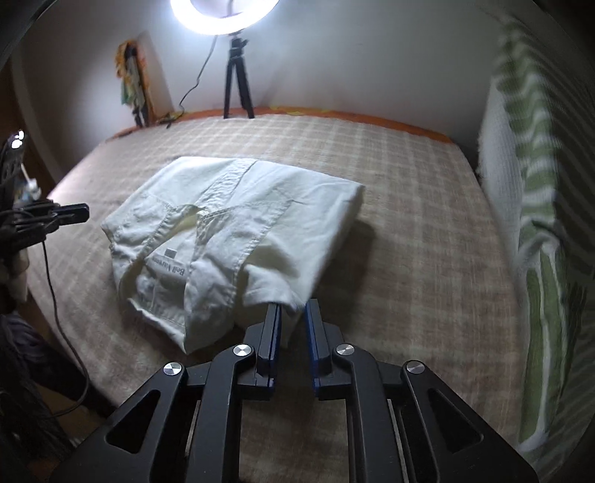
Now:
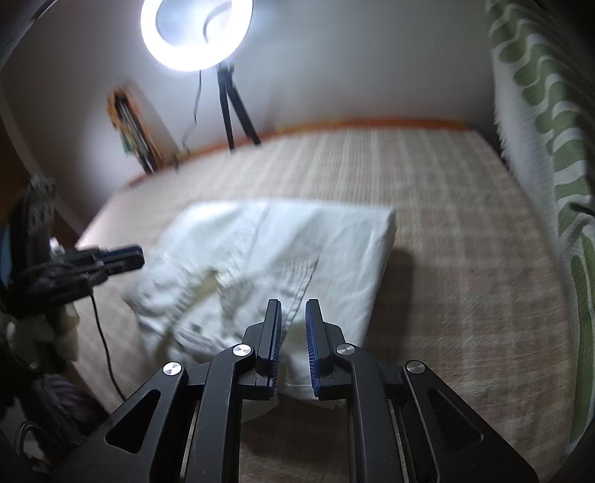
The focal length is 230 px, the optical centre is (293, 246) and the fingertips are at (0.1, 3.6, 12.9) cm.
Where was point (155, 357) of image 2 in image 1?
[123, 284]
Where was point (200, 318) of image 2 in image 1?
[175, 246]
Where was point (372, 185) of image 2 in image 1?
[348, 167]
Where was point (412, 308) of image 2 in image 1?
[368, 270]
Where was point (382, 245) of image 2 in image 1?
[348, 206]
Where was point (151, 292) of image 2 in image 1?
[131, 223]
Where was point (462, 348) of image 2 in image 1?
[411, 314]
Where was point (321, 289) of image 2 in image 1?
[288, 229]
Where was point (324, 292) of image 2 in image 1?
[291, 232]
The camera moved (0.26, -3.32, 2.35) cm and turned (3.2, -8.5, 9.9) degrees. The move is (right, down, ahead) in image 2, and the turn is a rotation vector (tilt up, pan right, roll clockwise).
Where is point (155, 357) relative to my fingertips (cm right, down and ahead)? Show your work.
In image 1: (123, 284)
Lens distortion: too large to triangulate
Estimated depth ≈ 17.0 cm
Right of the camera ≈ -13.1 cm
Down from the camera ≈ 10.5 cm
From the fingertips = (right, down, depth) − fingertips = (-13.1, 10.5, 17.0) − (0.1, 3.6, 12.9) = (-13.2, 6.9, 4.1) cm
Between the fingers? no
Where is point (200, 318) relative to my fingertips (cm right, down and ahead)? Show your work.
In image 1: (175, 246)
Lens distortion: too large to triangulate
Estimated depth ≈ 17.7 cm
Right of the camera ≈ -7.9 cm
Down from the camera ≈ 6.1 cm
From the fingertips = (right, down, depth) − fingertips = (-7.9, 6.1, 17.7) − (0.1, 3.6, 12.9) = (-8.0, 2.5, 4.8) cm
Between the fingers? no
